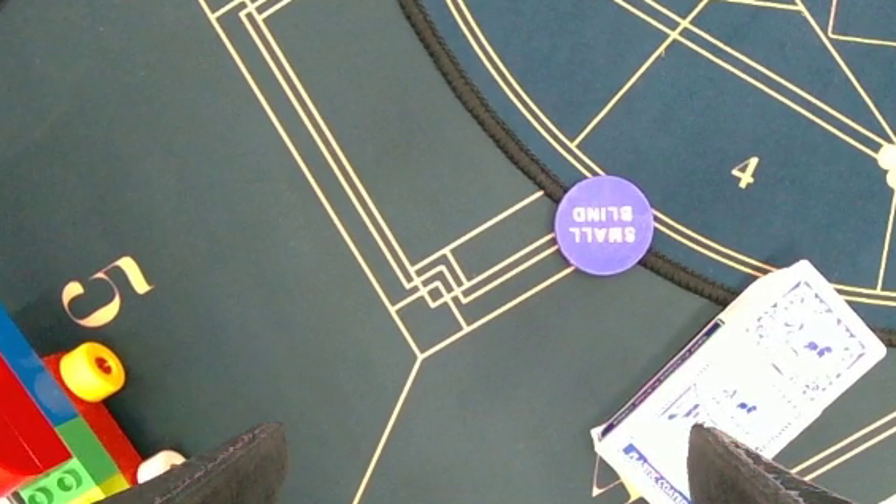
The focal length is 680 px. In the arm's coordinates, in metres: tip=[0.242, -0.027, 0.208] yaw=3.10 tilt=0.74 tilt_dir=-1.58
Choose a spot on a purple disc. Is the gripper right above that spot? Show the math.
Purple disc: pixel (603, 217)
Going straight down, the gripper lands at: (511, 335)
Error right in the image ≈ 0.043 m
Error up in the image ≈ 0.058 m
Image right, in the arm's axes = (cos(yaw), sin(yaw)) = (cos(3.10), sin(3.10)) = (-0.999, 0.042)
Image up, in the arm's axes = (-sin(yaw), cos(yaw)) = (-0.042, -0.999)
Move = error right * image right + error up * image up = 0.043 * (-0.999, 0.042) + 0.058 * (-0.042, -0.999) = (-0.045, -0.056) m
New position = tip + move = (0.242, -0.027) + (-0.045, -0.056) = (0.197, -0.083) m
Distance to move = sqrt((-0.045)^2 + (-0.056)^2) = 0.072 m
Lined up (within 0.02 m)? 0.072 >= 0.02, so no
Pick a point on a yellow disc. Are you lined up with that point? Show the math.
Yellow disc: pixel (89, 366)
Going straight down, the gripper lands at: (511, 335)
Error right in the image ≈ -0.201 m
Error up in the image ≈ -0.014 m
Image right, in the arm's axes = (cos(yaw), sin(yaw)) = (cos(3.10), sin(3.10)) = (-0.999, 0.042)
Image up, in the arm's axes = (-sin(yaw), cos(yaw)) = (-0.042, -0.999)
Move = error right * image right + error up * image up = -0.201 * (-0.999, 0.042) + (-0.014) * (-0.042, -0.999) = (0.201, 0.006) m
New position = tip + move = (0.242, -0.027) + (0.201, 0.006) = (0.443, -0.021) m
Distance to move = sqrt(0.201^2 + 0.006^2) = 0.201 m
Lined up (within 0.02 m)? 0.201 >= 0.02, so no
